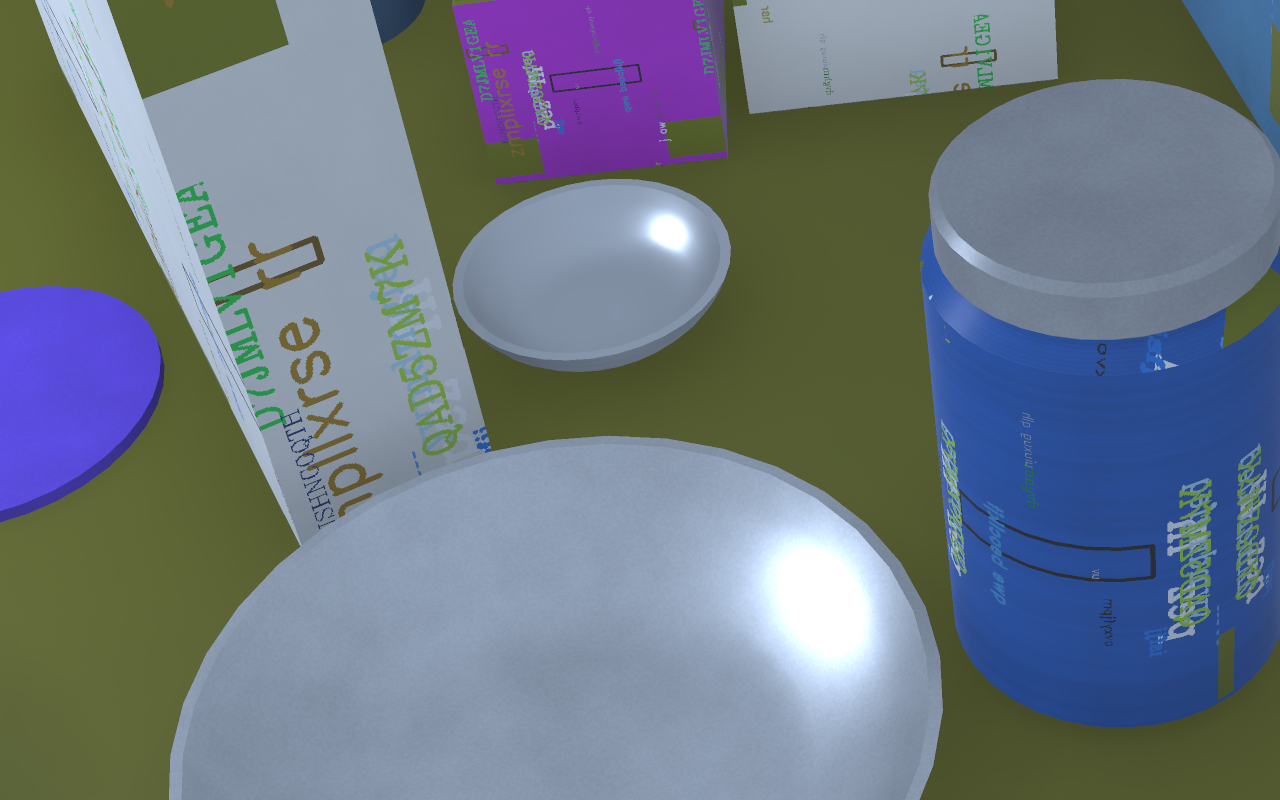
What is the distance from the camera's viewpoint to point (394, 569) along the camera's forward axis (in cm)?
60.7

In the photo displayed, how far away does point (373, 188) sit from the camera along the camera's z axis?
1.910 feet

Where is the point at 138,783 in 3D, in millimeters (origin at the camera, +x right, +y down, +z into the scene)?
(-124, 95, 593)

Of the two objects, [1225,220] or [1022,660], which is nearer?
[1225,220]

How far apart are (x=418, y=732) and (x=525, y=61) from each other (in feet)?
0.75

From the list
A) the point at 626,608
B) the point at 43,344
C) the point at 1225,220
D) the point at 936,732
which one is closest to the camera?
the point at 1225,220

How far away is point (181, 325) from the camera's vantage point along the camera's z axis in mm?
726

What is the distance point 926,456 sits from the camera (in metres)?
0.64

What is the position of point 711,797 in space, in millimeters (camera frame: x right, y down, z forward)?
(17, 93, 558)

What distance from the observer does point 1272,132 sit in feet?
2.31

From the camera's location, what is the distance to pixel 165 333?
72.4 centimetres

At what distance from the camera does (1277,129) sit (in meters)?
0.70

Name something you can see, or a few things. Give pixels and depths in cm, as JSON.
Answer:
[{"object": "bowl", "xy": [592, 274], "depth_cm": 70.7}]

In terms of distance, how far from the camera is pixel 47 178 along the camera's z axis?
0.80 metres

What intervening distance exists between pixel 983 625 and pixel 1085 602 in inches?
1.41

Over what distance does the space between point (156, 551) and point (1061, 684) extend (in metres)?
0.25

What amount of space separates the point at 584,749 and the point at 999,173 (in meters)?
0.17

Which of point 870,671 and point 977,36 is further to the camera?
point 977,36
